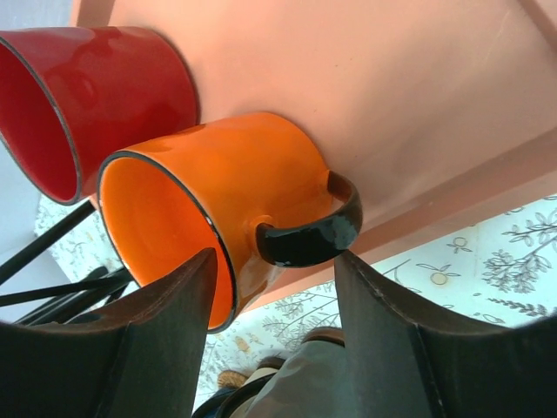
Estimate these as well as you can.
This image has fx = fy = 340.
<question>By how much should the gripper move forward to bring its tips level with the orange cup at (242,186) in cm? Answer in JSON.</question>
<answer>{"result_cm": 0.9}</answer>
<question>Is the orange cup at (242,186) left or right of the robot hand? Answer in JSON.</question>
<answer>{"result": "left"}</answer>
